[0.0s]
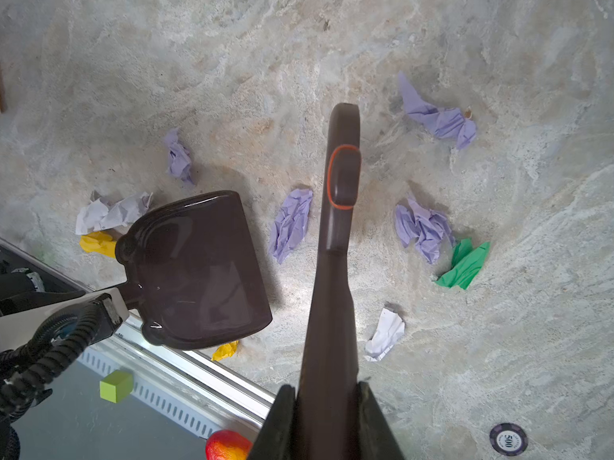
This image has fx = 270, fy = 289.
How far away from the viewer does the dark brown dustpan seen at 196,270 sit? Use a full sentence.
The distance between the lens and the dark brown dustpan seen at 196,270 is 33.1 centimetres.
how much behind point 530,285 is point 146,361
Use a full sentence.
In this image, point 146,361 is behind point 530,285 by roughly 15.1 centimetres.
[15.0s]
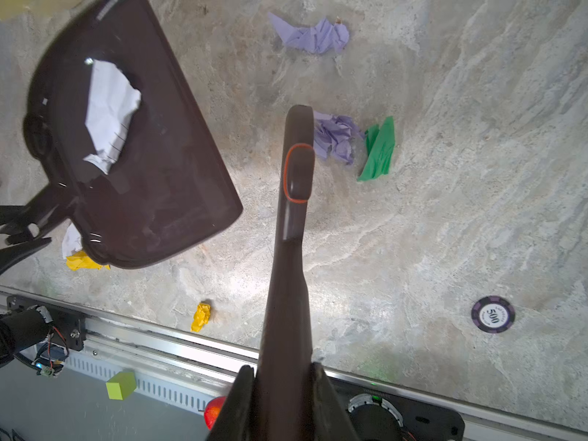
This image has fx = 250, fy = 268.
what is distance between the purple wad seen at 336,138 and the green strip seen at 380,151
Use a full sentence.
The purple wad seen at 336,138 and the green strip seen at 380,151 are 5.2 centimetres apart.
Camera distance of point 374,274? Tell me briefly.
Looking through the camera, point 374,274 is about 31.5 centimetres away.
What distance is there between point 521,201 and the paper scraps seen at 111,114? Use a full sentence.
As the crow flies, point 521,201 to the paper scraps seen at 111,114 is 38.9 centimetres.
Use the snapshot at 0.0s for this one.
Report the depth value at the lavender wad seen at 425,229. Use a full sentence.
By my estimate, the lavender wad seen at 425,229 is 29.0 centimetres from the camera.
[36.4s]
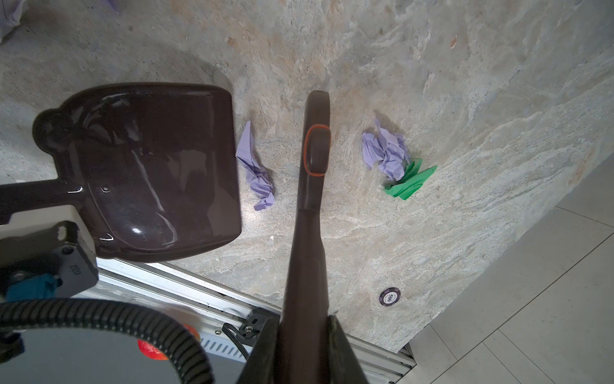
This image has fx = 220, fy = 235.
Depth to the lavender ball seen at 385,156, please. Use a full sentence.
The camera's distance to the lavender ball seen at 385,156 comes out to 26.1 centimetres.
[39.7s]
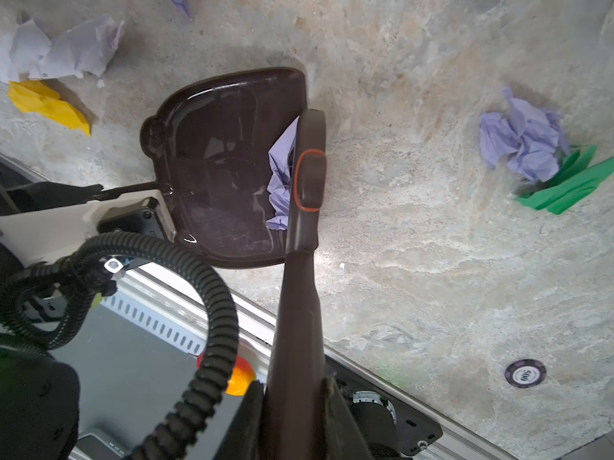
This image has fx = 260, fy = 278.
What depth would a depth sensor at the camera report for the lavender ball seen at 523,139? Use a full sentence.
The estimated depth of the lavender ball seen at 523,139 from the camera is 22.8 centimetres.
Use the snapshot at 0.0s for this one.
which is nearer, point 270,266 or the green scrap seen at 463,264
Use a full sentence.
Between point 270,266 and the green scrap seen at 463,264, the lens is nearest to the green scrap seen at 463,264.
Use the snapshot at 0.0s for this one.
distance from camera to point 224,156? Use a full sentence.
Seen from the camera, point 224,156 lies at a depth of 35.6 centimetres.
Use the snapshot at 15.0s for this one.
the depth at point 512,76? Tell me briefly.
The distance between the lens and point 512,76 is 27.6 centimetres.
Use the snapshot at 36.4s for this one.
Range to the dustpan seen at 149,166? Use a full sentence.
From where the picture was taken, the dustpan seen at 149,166 is about 21.7 centimetres away.
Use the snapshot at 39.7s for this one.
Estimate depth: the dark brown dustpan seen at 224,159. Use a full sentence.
By my estimate, the dark brown dustpan seen at 224,159 is 22.7 centimetres from the camera.
